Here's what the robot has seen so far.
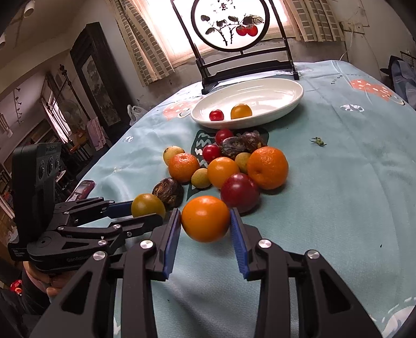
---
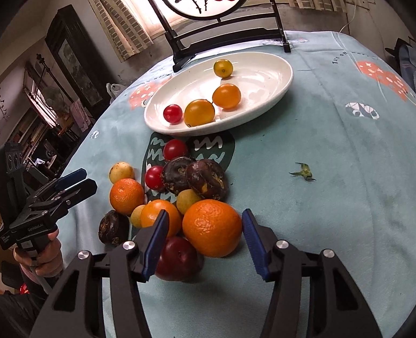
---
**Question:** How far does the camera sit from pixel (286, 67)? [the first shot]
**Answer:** Approximately 46.2 centimeters.

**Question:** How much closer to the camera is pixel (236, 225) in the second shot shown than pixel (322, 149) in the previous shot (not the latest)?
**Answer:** 7.2 centimeters.

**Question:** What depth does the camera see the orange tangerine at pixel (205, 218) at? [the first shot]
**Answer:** Approximately 10.7 centimeters.

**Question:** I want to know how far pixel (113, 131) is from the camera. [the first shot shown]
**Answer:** Approximately 171.1 centimeters.

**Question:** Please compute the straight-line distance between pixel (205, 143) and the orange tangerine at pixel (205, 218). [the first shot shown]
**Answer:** Approximately 19.6 centimeters.

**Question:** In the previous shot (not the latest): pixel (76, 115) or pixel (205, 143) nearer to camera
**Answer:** Pixel (205, 143).

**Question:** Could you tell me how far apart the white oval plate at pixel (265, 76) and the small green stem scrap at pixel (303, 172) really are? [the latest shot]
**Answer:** Approximately 19.6 centimeters.

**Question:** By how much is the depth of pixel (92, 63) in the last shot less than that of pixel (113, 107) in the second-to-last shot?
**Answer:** 44.0 centimeters.

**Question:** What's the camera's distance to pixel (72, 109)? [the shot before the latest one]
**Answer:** Approximately 167.3 centimeters.

